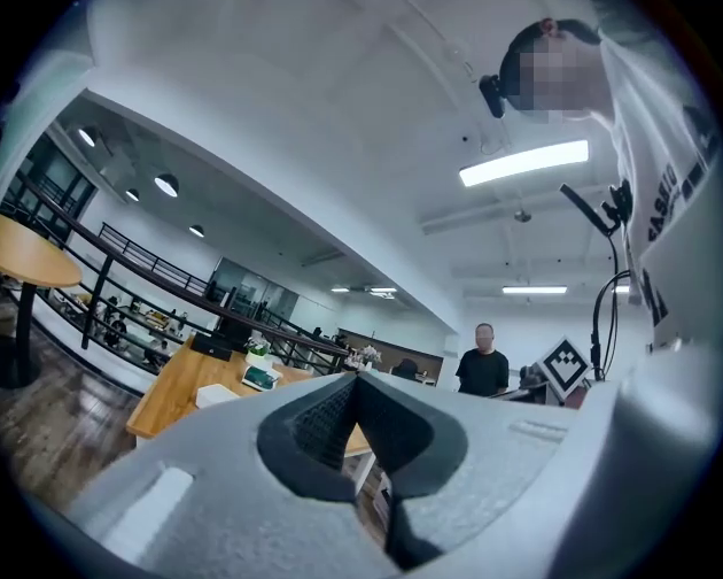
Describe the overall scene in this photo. This is a wide, fisheye view of an indoor space with white walls and ceiling, seen from just behind a gripper. A railing on the left overlooks a lower floor, and there is a long table with some items on it. One person is close by at the upper right, and another in a dark shirt is further back.
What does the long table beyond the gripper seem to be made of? Its top seems to be made of wood.
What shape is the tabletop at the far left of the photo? It looks round.
Out of the spot at pixel (440,383) and the spot at pixel (461,225), which is closer in? The spot at pixel (461,225).
Relative to the camera, is the spot at pixel (398,183) nearer than the spot at (216,395)? Return a boolean. False
